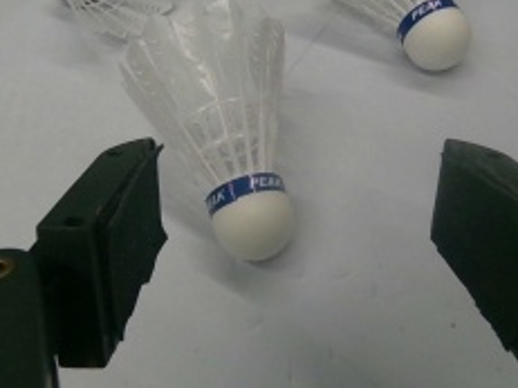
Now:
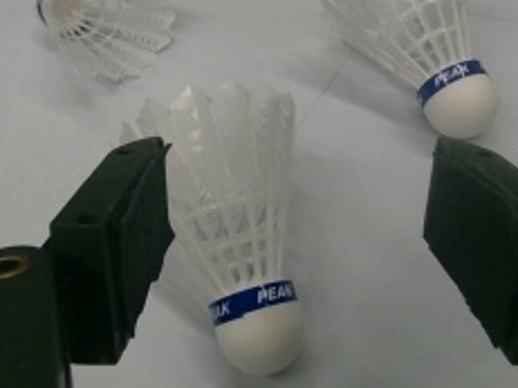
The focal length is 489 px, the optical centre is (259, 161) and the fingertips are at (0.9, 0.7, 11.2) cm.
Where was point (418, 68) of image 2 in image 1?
[396, 7]
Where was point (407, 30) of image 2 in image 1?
out of view
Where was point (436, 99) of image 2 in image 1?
[413, 33]
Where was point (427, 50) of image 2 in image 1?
out of view
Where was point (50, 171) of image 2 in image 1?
[61, 116]
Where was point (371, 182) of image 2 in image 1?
[356, 111]
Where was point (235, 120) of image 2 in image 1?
[229, 33]
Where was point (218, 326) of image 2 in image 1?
[214, 214]
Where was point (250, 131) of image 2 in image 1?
[243, 41]
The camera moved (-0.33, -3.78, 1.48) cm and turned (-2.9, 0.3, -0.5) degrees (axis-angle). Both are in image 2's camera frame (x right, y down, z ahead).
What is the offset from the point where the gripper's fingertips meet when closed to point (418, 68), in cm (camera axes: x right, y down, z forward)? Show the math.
Match in image 1: (396, 7)
Lens distortion: small
Corrected for the turn = (396, 7) rotated by (2.9, -0.3, 0.5) degrees = (397, -19)
Parallax in y = -19 - 68 = -87 px
Pixels from centre = -19 - 161 = -180 px
Depth = (focal length × move down - pixels from centre × move ahead) / parallax = (489 × (-3.78) - (-180) × 1.48) / (-87) = (-1848.42 - (-266.4)) / (-87) = -1582.02 / (-87) = 18.2 cm
Right of the camera = (x - centre x) × depth / focal length = (418 - 259) × 18.2 / 489 = 5.9 cm
Down from the camera = (y - centre y) × depth / focal length = (68 - 161) × 18.2 / 489 = -3.5 cm
From the fingertips = (right, down, depth) - fingertips = (5.9, -3.5, 18.2) - (0.9, 0.7, 11.2) = (5.0, -4.2, 7.0) cm
Would closing now pinch that exact spot? no
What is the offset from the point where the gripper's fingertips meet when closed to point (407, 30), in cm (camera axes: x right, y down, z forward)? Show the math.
Match in image 1: out of view, so can't triangulate
Estimated depth ≈ 17.9 cm
Right of the camera = (x - centre x) × depth / focal length = (407 - 259) × 17.9 / 489 = 5.4 cm
Down from the camera = (y - centre y) × depth / focal length = (30 - 161) × 17.9 / 489 = -4.8 cm
From the fingertips = (right, down, depth) - fingertips = (5.4, -4.8, 17.9) - (0.9, 0.7, 11.2) = (4.5, -5.5, 6.7) cm
Would closing now pinch that exact spot? no
